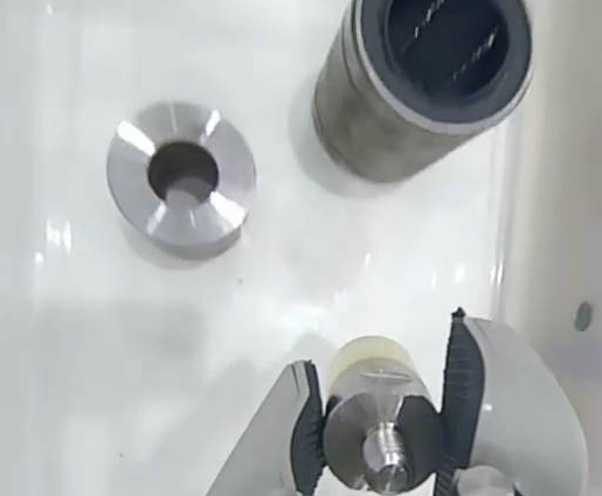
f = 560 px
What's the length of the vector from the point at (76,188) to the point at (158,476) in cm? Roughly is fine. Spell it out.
ten centimetres
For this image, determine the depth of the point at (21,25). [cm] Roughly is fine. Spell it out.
twenty-one centimetres
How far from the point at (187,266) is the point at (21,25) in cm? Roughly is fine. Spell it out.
nine centimetres
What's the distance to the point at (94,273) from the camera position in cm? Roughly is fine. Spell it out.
twenty-one centimetres
